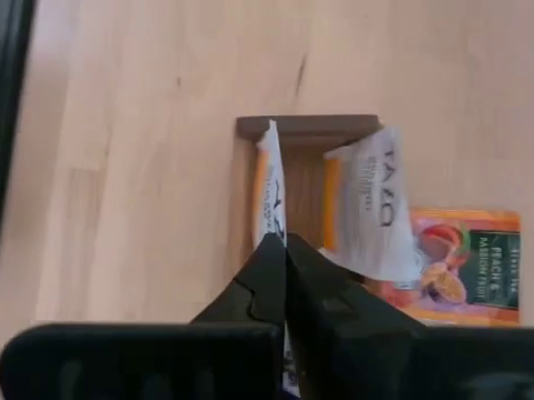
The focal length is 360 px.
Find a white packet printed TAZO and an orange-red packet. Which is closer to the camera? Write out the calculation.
White packet printed TAZO: pixel (368, 239), depth ~ 16.0 cm
Orange-red packet: pixel (467, 239), depth ~ 20.6 cm
Comparison: 16.0 < 20.6
Answer: white packet printed TAZO
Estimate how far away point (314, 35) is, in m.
0.240
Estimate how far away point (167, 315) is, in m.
0.252
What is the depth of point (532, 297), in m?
0.199
